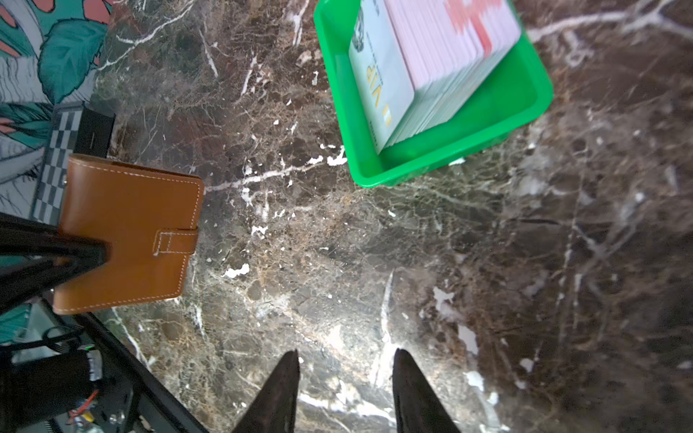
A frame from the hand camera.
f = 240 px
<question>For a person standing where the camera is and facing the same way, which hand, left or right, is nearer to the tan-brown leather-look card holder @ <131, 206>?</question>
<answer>left</answer>
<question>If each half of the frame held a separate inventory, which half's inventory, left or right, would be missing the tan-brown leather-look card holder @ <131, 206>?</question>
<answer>right</answer>
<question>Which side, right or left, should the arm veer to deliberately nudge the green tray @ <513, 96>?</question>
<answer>right</answer>
